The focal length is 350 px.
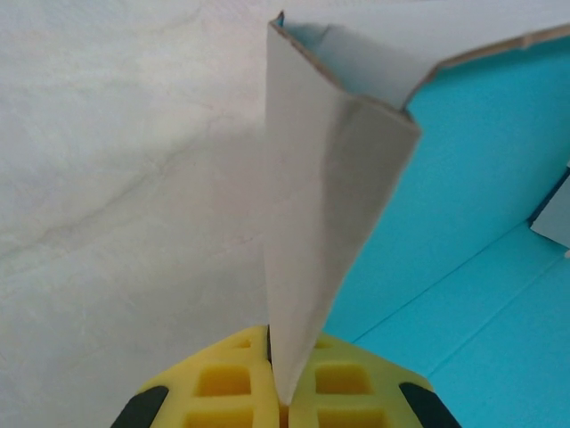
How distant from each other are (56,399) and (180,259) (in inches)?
3.18

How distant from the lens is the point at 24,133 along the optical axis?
224mm

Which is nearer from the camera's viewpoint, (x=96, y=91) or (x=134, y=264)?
(x=134, y=264)

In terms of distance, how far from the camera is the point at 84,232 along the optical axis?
0.628 ft

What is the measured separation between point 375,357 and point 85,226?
0.583 feet

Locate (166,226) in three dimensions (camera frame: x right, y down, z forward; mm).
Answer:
(-65, 7, 199)

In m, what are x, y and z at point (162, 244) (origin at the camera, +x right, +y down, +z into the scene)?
(-0.065, 0.016, 0.193)

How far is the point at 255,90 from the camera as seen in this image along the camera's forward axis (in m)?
0.274

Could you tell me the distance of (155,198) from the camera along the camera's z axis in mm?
209

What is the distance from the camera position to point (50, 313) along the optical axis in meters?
0.166

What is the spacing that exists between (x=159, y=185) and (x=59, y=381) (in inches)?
4.42

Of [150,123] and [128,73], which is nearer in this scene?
[150,123]

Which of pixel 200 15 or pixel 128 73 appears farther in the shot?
pixel 200 15

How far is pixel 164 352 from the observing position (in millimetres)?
163

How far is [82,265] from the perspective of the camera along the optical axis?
181 mm

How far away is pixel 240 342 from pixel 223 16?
331 millimetres

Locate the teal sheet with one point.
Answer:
(463, 224)

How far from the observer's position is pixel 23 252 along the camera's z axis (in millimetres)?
181
